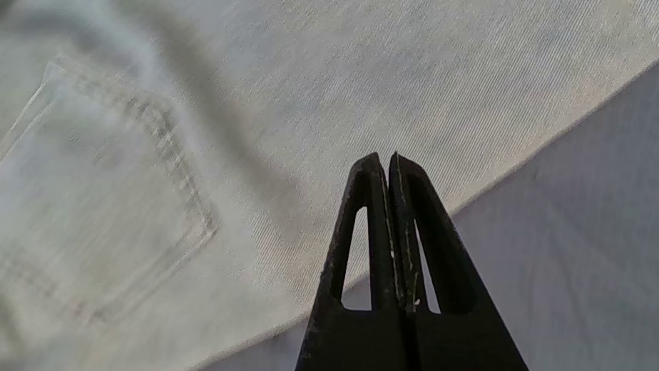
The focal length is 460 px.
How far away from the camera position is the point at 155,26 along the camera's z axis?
243 mm

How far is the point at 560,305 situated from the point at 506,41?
14.2 centimetres

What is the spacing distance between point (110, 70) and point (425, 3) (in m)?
0.172

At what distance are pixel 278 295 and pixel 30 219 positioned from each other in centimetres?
15.8

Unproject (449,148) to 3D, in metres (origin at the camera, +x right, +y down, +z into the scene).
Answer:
(0.063, -0.020, 0.239)

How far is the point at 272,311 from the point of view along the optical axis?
0.270 meters

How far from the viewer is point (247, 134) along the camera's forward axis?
24.9cm

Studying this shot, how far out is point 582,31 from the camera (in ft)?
0.719

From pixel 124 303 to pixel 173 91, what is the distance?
0.454ft

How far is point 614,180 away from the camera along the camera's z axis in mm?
227

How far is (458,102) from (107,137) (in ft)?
0.638

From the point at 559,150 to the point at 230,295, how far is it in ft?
0.658

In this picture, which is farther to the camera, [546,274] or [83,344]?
[83,344]

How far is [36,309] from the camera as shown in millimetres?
303

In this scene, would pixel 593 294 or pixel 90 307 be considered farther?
pixel 90 307

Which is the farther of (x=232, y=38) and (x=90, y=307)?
(x=90, y=307)

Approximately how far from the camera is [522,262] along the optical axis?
0.242 meters

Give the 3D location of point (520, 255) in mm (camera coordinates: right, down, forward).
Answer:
(102, 37, 241)

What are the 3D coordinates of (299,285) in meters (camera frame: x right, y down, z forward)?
(-0.017, 0.056, 0.263)

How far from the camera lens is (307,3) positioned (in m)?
0.233

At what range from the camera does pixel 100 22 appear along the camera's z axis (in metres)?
0.247
